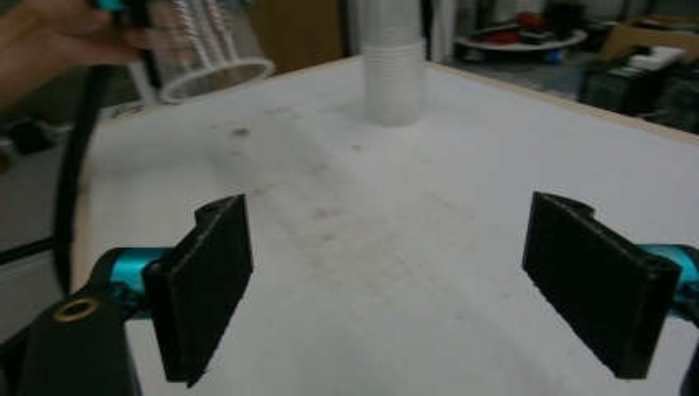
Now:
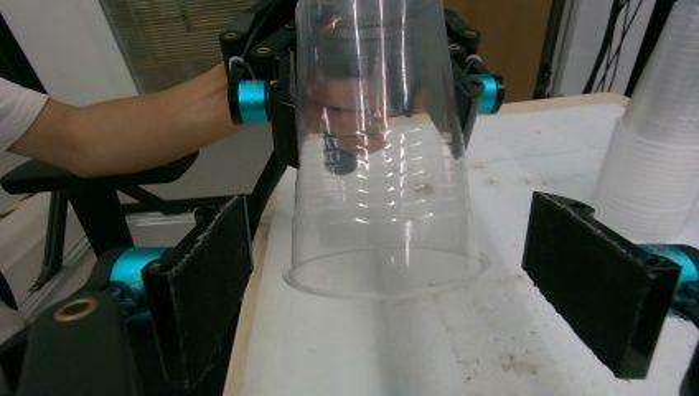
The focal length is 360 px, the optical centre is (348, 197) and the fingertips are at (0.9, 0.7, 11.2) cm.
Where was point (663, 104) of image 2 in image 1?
[382, 22]
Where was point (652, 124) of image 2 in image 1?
[379, 37]
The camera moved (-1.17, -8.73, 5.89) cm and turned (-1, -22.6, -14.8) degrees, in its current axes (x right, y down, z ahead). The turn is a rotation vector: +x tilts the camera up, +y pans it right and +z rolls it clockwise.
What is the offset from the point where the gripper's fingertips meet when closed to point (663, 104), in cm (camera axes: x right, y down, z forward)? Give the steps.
Same point in image 1: (382, 22)
Lens distortion: small
Corrected for the turn = (382, 22) rotated by (1, 22.6, 14.8) degrees = (594, 23)
Shift in y = 23 − 104 = -81 px
Pixels from centre = 23 − 197 = -174 px
Depth = (focal length × move down − pixels from centre × move ahead) ÷ shift = (360 × (-8.73) − (-174) × 5.89) ÷ (-81) = (-3142.8 − (-1024.86)) ÷ (-81) = -2117.94 ÷ (-81) = 26.1 cm
Right of the camera ≈ 23.1 cm
Down from the camera ≈ -6.8 cm
Offset = (right, down, depth) − fingertips = (23.1, -6.8, 26.1) − (0.9, 0.7, 11.2) = (22.2, -7.5, 14.9) cm
Between the fingers? no
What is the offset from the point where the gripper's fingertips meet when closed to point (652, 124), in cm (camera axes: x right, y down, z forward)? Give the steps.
Same point in image 1: (379, 37)
Lens distortion: small
Corrected for the turn = (379, 37) rotated by (1, 22.6, 14.8) degrees = (585, 40)
Shift in y = 40 − 124 = -84 px
Pixels from centre = 40 − 197 = -157 px
Depth = (focal length × move down − pixels from centre × move ahead) ÷ shift = (360 × (-8.73) − (-157) × 5.89) ÷ (-84) = (-3142.8 − (-924.73)) ÷ (-84) = -2218.07 ÷ (-84) = 26.4 cm
Right of the camera ≈ 22.5 cm
Down from the camera ≈ -5.4 cm
Offset = (right, down, depth) − fingertips = (22.5, -5.4, 26.4) − (0.9, 0.7, 11.2) = (21.6, -6.1, 15.2) cm
Between the fingers? no
